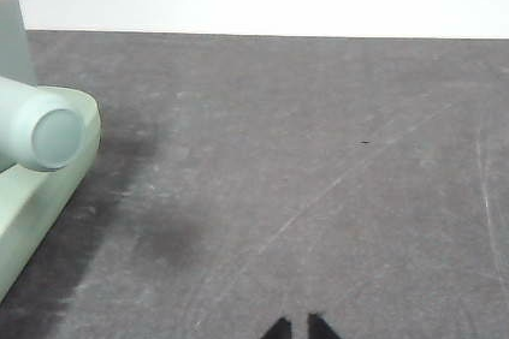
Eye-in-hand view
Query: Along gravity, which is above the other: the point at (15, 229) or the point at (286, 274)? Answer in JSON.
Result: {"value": "point at (15, 229)"}
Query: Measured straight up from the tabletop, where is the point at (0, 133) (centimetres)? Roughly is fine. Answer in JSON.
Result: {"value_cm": 11}
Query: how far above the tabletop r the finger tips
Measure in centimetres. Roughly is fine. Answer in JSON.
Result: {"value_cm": 12}
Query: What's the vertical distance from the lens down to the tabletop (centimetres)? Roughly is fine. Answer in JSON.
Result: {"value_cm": 21}
